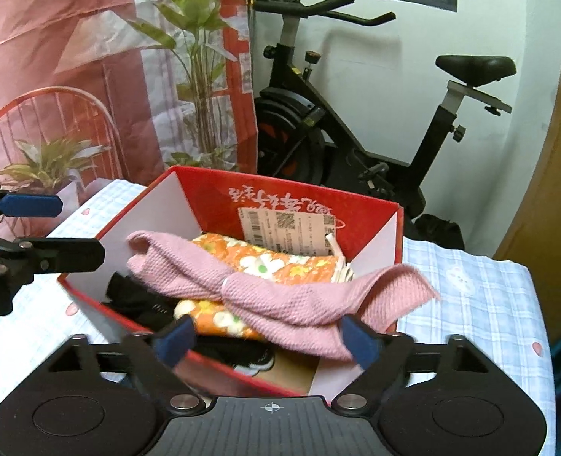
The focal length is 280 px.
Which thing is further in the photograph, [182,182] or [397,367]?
[182,182]

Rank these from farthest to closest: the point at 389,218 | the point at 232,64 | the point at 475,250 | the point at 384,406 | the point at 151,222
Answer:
the point at 475,250
the point at 232,64
the point at 151,222
the point at 389,218
the point at 384,406

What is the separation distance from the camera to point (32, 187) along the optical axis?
1.487 feet

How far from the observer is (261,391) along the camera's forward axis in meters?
0.16

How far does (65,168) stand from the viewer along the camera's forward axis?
514mm

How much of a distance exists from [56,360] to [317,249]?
0.33 meters

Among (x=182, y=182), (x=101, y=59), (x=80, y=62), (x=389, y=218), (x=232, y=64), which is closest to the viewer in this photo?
(x=389, y=218)

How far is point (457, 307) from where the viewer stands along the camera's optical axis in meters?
0.33

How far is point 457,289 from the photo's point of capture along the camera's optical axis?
0.36 meters

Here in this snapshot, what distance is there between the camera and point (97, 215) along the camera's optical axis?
51.7 cm

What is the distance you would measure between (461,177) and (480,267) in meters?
0.76

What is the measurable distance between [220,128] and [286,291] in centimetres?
75.5

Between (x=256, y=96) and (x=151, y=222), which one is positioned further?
(x=256, y=96)

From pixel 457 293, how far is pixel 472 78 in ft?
1.91

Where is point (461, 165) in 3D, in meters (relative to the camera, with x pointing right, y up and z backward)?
(0.722, 0.265, -0.959)

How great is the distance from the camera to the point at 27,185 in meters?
0.44

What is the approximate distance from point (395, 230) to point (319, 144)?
0.80 m

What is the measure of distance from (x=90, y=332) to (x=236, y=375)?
0.927ft

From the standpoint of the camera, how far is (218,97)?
82.0cm

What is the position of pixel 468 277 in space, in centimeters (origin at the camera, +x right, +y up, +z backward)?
(30.1, -7.2, -37.7)

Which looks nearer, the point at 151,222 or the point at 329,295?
the point at 329,295

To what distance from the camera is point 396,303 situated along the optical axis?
198 millimetres

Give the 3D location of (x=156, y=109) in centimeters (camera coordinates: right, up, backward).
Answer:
(-32.7, 32.7, -67.3)
